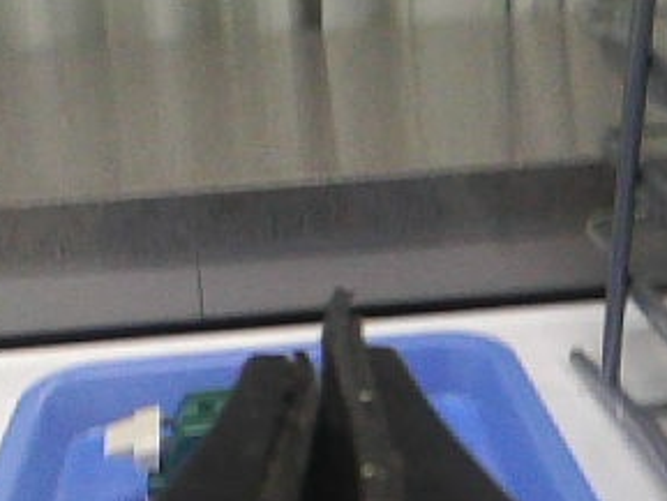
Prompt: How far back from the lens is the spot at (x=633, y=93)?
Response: 52.5 centimetres

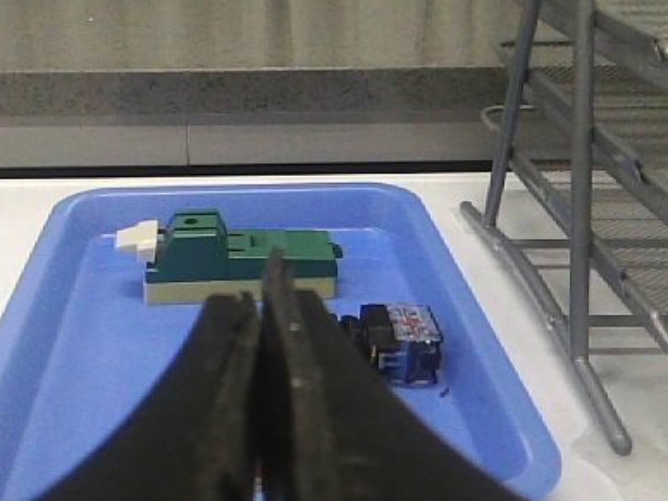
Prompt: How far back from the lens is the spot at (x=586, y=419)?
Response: 45.2 centimetres

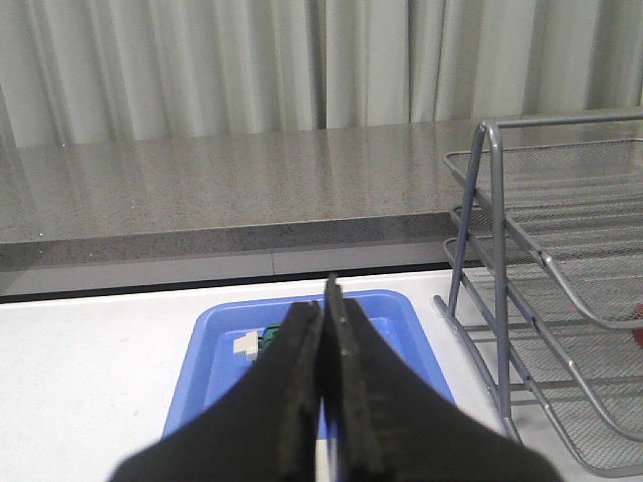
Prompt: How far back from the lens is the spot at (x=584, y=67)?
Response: 128.9 centimetres

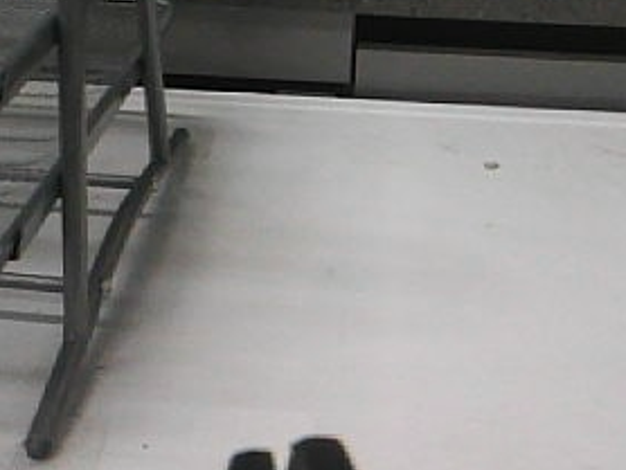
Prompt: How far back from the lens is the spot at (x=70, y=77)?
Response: 40.6 centimetres

